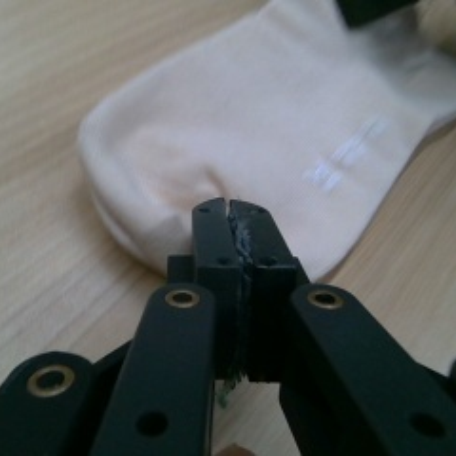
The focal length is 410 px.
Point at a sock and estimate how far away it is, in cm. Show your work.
Position in the image: (280, 118)
Endpoints: (196, 45), (358, 234)
Span in the image = √((358 − 196)² + (234 − 45)²) = 249 px
Real span ≈ 8.4 cm
Depth = focal length × real span / span in the image = 410 × 8.4 / 249 = 13.8 cm
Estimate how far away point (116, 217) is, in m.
0.102
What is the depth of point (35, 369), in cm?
5.9
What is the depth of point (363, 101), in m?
0.167
